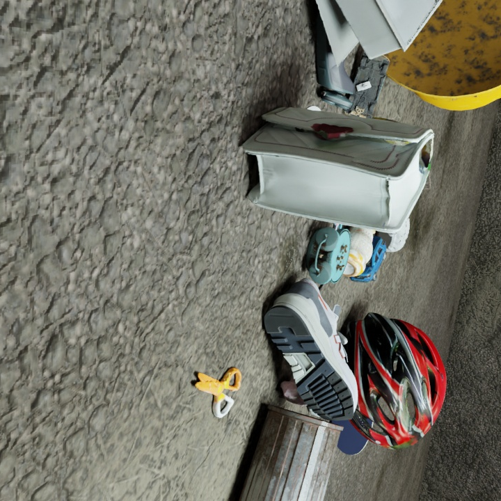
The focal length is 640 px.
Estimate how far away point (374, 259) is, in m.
1.221
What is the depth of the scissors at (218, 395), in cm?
79.5
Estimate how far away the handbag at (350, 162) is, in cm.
75.3
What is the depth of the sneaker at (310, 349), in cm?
97.2
